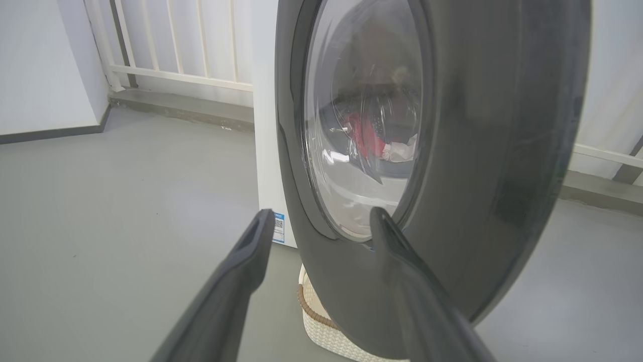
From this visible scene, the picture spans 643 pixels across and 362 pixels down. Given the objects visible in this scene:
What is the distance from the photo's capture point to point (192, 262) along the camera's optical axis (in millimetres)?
669

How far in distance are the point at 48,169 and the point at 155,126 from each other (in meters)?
0.571

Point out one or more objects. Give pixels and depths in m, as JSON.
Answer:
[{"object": "white railing", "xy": [176, 50], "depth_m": 1.349}]

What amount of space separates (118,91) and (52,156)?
0.721 metres

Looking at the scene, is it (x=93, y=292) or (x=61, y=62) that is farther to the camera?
(x=61, y=62)

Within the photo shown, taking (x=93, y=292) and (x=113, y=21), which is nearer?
(x=93, y=292)

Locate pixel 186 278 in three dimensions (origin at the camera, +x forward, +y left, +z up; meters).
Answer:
(0.628, 0.349, -0.216)

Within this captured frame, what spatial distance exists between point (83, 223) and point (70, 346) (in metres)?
0.427

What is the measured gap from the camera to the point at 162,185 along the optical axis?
0.950 m

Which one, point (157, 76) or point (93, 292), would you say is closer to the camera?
point (93, 292)

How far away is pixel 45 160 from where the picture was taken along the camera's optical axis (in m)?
1.033

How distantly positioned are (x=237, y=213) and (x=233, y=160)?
1.353 feet

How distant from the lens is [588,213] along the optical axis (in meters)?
1.079

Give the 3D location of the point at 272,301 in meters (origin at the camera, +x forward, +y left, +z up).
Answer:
(0.594, 0.119, -0.261)

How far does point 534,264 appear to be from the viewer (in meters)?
0.784

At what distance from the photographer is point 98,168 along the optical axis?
1.015m

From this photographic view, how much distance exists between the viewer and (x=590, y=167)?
1.332 meters

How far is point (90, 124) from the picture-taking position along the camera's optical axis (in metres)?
1.261
